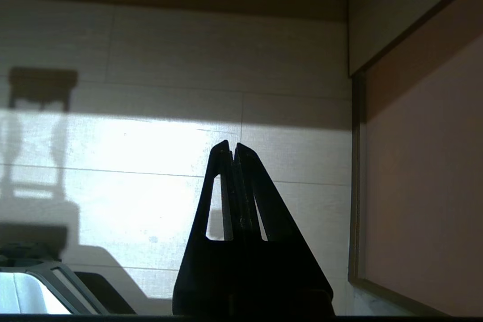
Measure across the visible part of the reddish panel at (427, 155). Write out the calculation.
Actual size ≈ 43.3 cm
Edge pixels: (427, 22), (427, 304)
Apparent size = 304 - 22 = 282 px
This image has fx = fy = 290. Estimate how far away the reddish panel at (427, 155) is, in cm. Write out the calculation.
Depth = focal length × actual size / apparent size = 290 × 43.3 / 282 = 44.5 cm
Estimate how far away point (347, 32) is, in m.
0.682
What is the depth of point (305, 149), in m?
0.642
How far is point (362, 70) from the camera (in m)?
0.621
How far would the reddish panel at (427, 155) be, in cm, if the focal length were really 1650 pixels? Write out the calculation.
Depth = focal length × actual size / apparent size = 1650 × 43.3 / 282 = 253.4 cm
